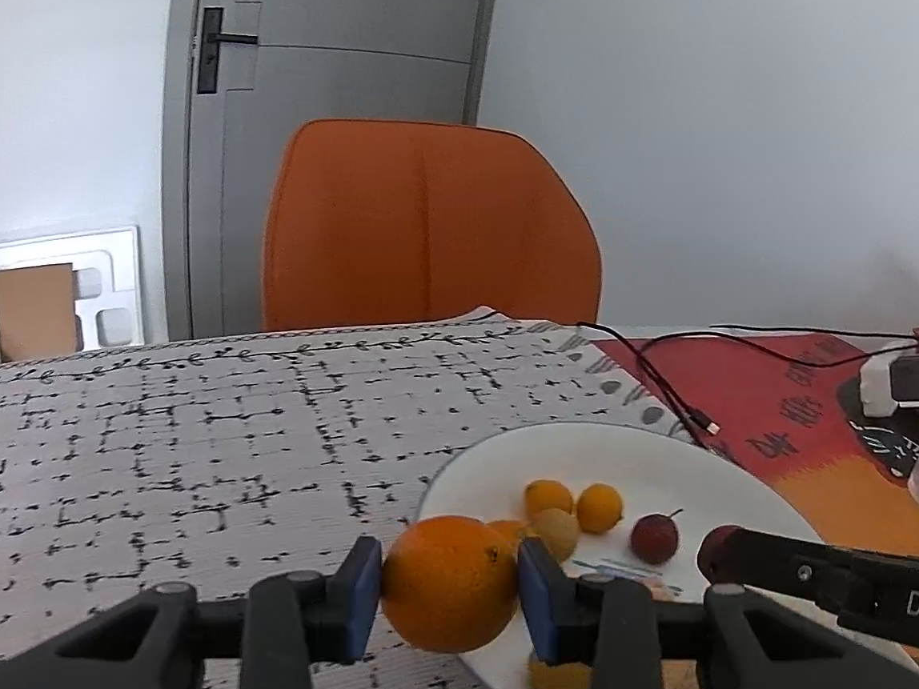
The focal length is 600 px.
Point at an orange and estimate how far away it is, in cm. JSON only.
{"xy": [447, 595], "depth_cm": 13.0}
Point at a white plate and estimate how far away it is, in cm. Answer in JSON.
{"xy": [660, 473], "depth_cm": 31.9}
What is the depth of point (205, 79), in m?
1.257
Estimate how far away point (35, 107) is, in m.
1.090
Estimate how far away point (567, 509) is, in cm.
28.7
